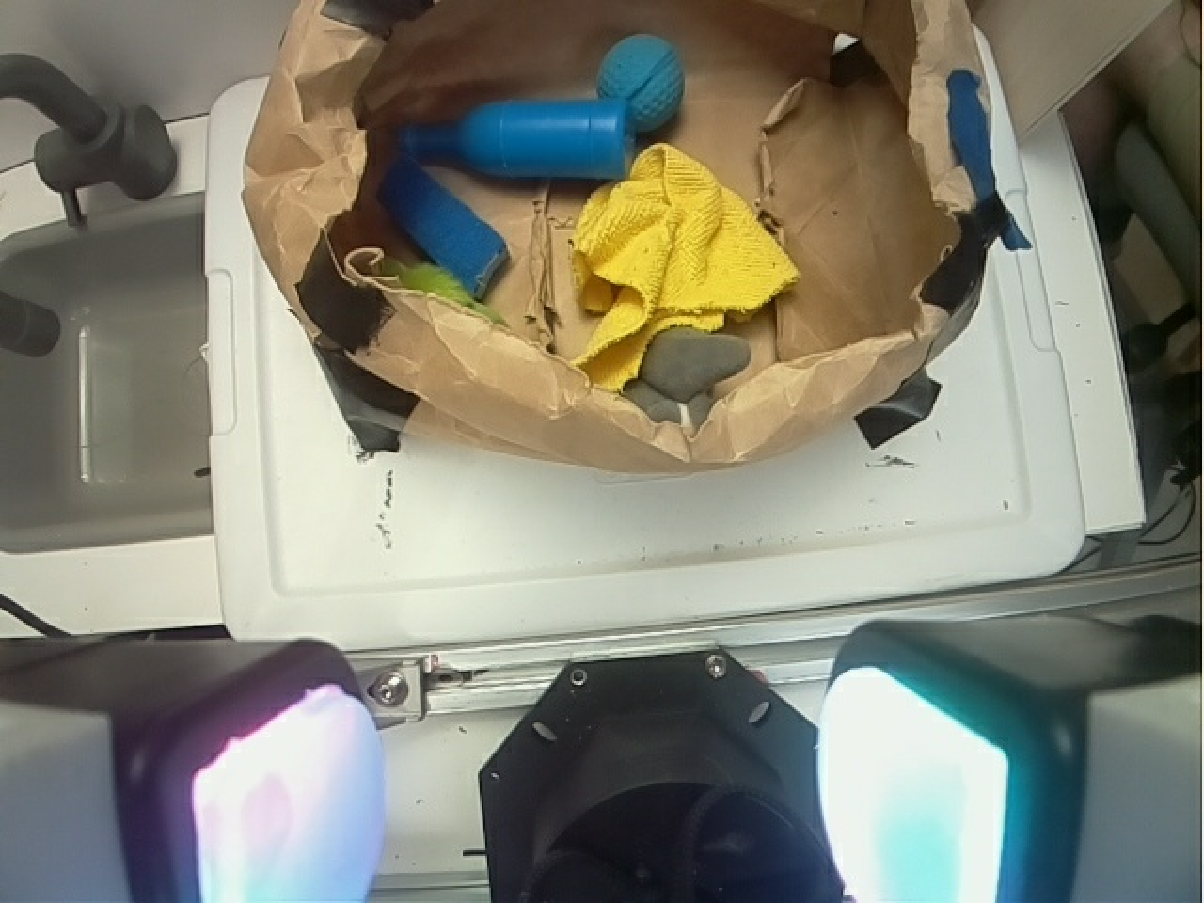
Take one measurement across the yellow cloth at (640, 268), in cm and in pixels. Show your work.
Real size ≈ 8.5 cm
Opposite edges: (581, 306), (745, 202)
Size in the image = √((745 - 581)² + (306 - 202)²) = 194 px
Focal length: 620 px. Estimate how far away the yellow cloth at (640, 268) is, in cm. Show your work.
Depth = focal length · real size / size in the image = 620 · 8.5 / 194 = 27.2 cm
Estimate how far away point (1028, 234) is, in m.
0.287
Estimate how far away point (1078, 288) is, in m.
0.286
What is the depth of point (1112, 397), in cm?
28.2
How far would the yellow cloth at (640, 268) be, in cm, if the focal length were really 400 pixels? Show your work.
Depth = focal length · real size / size in the image = 400 · 8.5 / 194 = 17.5 cm
